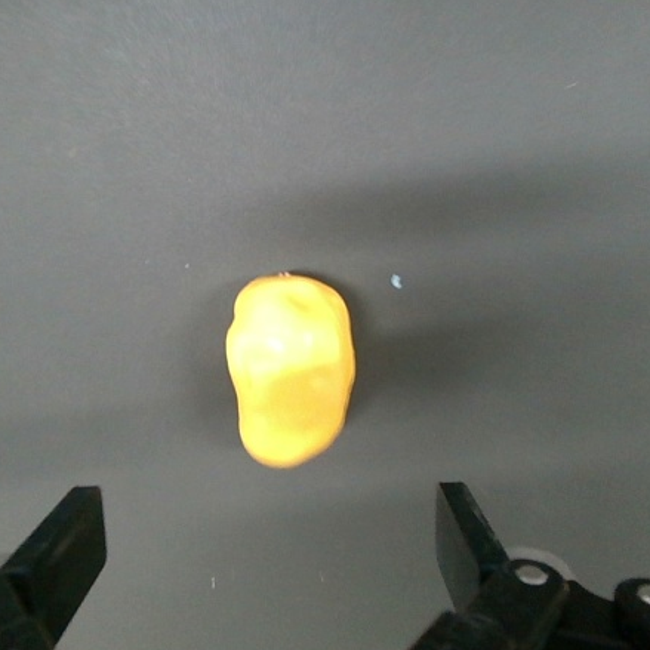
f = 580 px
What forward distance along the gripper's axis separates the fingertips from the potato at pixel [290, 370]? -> Estimated 8.8 centimeters.
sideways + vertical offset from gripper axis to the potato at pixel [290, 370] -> You'd move 0.3 centimeters to the right and 2.6 centimeters up.
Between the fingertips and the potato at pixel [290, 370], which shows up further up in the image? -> The potato at pixel [290, 370] is further up in the image.
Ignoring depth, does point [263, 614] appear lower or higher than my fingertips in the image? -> In the image, point [263, 614] appears lower than the fingertips.
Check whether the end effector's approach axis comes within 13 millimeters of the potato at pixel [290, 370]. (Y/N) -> N.
